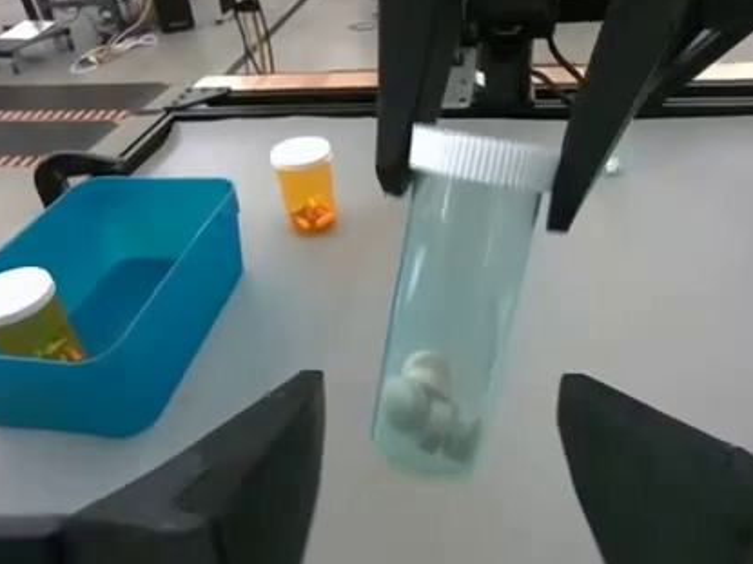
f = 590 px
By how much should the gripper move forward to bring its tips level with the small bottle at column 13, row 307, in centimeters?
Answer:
The small bottle at column 13, row 307: 19.4 centimeters.
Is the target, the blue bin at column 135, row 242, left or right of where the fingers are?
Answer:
That's left.
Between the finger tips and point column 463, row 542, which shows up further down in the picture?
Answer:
Point column 463, row 542 is further down in the picture.
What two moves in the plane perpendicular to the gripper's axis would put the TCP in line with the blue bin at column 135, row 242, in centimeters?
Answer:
The alignment correction needed for the blue bin at column 135, row 242 in gripper coordinates is 20.9 centimeters left and 6.1 centimeters down.
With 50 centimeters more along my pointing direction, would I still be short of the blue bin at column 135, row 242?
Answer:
No
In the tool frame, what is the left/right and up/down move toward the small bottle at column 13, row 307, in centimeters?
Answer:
The gripper should go 21.3 centimeters left and 5.8 centimeters down.
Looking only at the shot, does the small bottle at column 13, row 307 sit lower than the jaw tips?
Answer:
No.
